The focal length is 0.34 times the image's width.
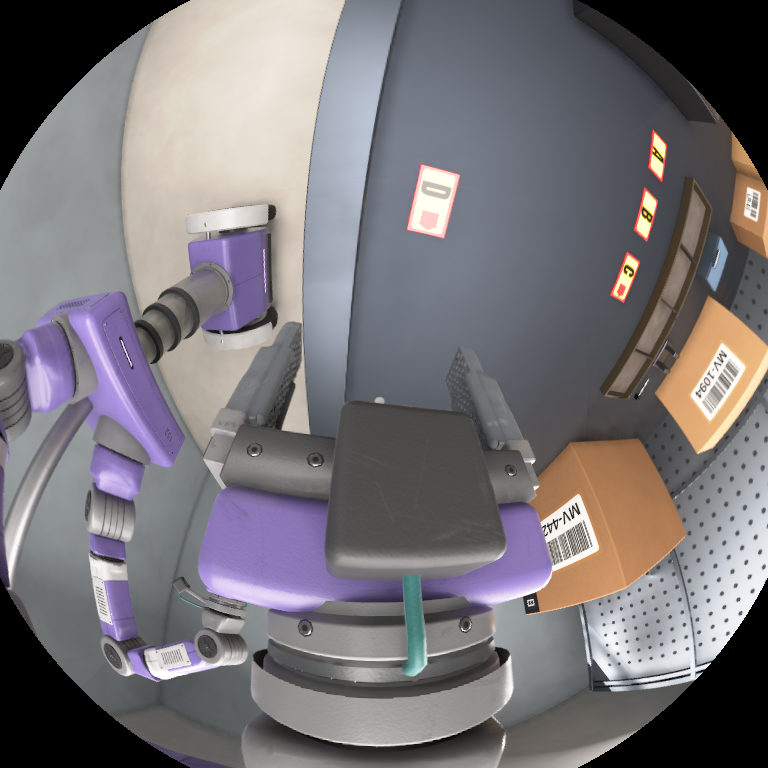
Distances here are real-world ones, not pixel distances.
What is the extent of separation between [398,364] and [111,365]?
507 millimetres

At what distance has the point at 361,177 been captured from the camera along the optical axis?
0.233 metres

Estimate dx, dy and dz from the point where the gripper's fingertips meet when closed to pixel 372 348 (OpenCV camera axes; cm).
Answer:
(-1.7, -4.2, 29.0)

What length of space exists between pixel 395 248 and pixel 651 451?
1676 millimetres

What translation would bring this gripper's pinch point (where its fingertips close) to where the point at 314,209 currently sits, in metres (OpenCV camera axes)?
(-0.081, -0.191, 0.098)

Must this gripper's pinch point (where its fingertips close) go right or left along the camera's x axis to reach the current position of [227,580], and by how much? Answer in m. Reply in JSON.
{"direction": "left", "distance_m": 0.030}

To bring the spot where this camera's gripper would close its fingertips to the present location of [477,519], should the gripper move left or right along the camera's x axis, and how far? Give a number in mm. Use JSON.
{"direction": "right", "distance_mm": 19}

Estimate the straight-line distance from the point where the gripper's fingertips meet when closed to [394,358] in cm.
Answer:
30.7

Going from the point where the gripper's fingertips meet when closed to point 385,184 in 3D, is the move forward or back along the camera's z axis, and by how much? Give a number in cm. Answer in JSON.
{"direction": "forward", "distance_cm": 11.8}

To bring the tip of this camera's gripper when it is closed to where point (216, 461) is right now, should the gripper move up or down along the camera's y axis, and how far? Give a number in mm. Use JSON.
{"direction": "down", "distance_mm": 44}

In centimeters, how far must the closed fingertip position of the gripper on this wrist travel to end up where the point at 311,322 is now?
23.5

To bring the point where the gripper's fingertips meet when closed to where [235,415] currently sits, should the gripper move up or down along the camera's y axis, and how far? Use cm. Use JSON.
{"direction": "down", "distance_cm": 3.1}

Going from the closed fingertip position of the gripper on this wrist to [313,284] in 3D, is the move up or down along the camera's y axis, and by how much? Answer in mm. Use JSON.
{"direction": "up", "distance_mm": 114}

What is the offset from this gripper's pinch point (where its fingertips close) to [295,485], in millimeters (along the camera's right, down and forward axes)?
(-19, 45, -97)

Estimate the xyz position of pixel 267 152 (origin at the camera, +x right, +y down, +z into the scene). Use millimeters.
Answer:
(-474, -941, 677)

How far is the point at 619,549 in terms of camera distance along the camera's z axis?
0.373 meters

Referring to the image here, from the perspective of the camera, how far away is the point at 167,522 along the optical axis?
133.0 centimetres

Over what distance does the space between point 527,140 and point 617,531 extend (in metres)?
0.886

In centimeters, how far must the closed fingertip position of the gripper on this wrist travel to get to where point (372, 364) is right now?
31.3

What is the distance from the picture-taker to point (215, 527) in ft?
0.148
